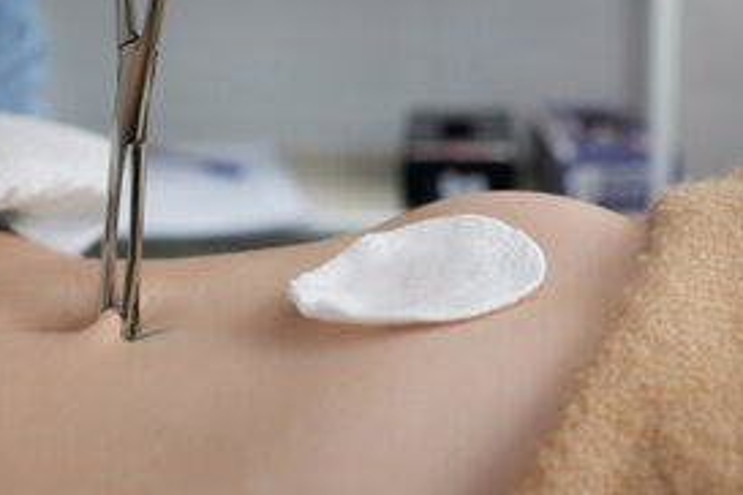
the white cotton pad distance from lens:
18.4 inches
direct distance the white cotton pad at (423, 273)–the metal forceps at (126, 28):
3.7 inches
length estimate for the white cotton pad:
2.4 inches
